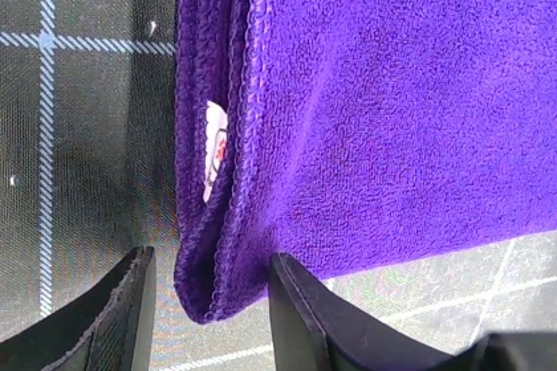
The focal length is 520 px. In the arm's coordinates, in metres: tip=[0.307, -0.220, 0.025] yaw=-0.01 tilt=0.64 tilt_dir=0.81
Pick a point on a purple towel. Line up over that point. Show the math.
Purple towel: at (417, 49)
Spot straight below the gripper: (211, 262)
Offset right in the image ≈ 0.064 m
Offset up in the image ≈ 0.056 m
Image right, in the arm's axes = (cos(yaw), sin(yaw)) = (cos(-0.01), sin(-0.01)) = (1.000, -0.010)
Image up, in the arm's axes = (-sin(yaw), cos(yaw)) = (0.010, 1.000)
Move = offset right × image right + offset up × image up = 0.064 × (1.000, -0.010) + 0.056 × (0.010, 1.000) = (0.065, 0.055) m
Goal = tip + move = (0.307, -0.220) + (0.065, 0.055) = (0.372, -0.165) m
Length of the move = √(0.065² + 0.055²) = 0.085 m
Lined up before the move (within 0.02 m)? 0.085 ≥ 0.02, so no
